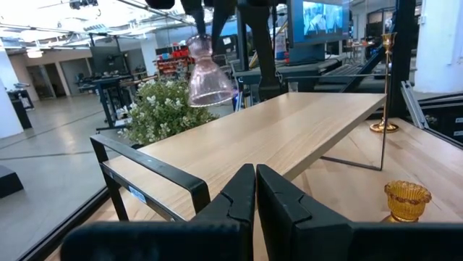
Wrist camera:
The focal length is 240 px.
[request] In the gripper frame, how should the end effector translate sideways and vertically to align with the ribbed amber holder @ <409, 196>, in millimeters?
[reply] right: 172, then down: 89
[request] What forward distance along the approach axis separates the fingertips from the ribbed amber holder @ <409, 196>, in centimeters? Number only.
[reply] 10.9
